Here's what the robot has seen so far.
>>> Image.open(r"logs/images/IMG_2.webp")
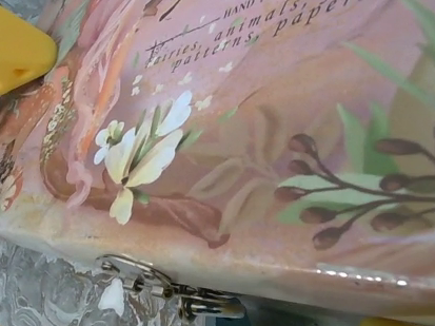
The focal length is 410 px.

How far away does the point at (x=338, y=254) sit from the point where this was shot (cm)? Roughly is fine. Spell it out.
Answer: Five centimetres.
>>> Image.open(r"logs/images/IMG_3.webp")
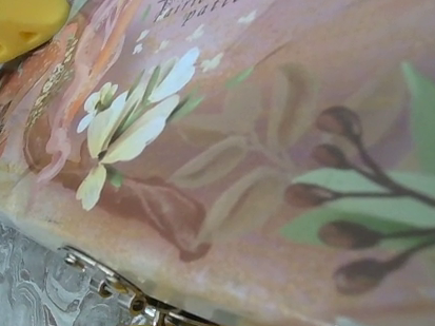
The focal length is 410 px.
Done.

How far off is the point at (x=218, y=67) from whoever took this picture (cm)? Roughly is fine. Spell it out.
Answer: Seven centimetres.
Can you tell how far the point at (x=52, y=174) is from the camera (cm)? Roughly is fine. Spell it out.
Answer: Nine centimetres.
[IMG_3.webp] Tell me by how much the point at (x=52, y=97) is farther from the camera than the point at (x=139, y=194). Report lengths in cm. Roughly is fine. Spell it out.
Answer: Five centimetres.
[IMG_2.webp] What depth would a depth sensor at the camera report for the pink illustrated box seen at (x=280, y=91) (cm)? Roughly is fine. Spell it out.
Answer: Seven centimetres.
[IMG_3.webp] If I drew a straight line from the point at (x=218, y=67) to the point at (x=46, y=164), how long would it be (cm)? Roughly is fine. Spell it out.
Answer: Five centimetres.
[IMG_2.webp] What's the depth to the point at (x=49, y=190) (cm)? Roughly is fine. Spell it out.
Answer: Eleven centimetres.
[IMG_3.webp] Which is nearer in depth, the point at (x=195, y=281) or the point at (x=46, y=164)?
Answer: The point at (x=195, y=281).
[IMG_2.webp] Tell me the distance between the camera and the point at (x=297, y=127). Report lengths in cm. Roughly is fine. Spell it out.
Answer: Seven centimetres.
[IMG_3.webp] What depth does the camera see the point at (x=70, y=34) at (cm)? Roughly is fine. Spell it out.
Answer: Thirteen centimetres.
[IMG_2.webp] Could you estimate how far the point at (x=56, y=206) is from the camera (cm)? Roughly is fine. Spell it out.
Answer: Ten centimetres.
